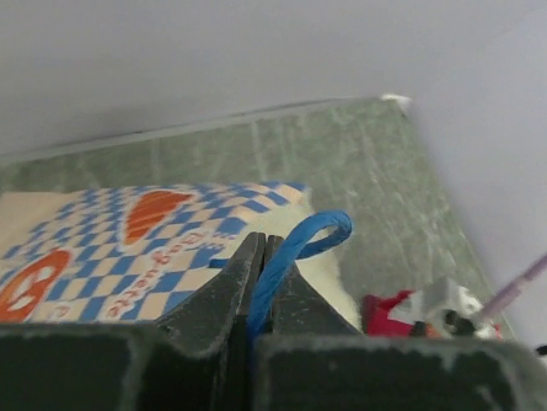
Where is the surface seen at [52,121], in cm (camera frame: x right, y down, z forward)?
(-21.4, -8.2, 46.7)

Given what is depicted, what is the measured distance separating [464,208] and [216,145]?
476mm

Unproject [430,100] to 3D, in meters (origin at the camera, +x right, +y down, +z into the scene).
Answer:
(0.287, -0.192, 0.863)

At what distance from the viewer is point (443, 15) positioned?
0.600m

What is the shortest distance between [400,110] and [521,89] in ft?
0.674

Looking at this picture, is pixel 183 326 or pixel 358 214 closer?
pixel 183 326

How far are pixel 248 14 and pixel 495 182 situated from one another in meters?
0.567

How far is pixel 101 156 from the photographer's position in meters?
0.541

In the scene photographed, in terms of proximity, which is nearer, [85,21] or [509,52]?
[85,21]

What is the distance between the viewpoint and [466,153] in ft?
2.740

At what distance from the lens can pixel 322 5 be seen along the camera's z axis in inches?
18.27

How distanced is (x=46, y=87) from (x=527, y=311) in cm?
80.9

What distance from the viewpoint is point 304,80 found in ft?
2.068

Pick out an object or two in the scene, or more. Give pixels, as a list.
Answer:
- blue cord (307,235)

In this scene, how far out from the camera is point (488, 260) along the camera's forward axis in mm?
844

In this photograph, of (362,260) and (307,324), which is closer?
(307,324)

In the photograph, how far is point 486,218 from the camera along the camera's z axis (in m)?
0.837

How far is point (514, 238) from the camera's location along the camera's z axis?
2.640 ft
